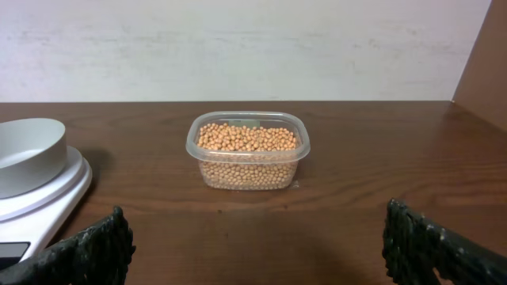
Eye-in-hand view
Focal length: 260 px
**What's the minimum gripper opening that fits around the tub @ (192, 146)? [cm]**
My estimate is 15 centimeters.

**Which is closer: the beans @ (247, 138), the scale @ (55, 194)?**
the scale

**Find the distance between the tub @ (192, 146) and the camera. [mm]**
The camera is 317 millimeters from the tub @ (192, 146).

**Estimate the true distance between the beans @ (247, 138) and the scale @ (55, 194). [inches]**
approx 10 inches

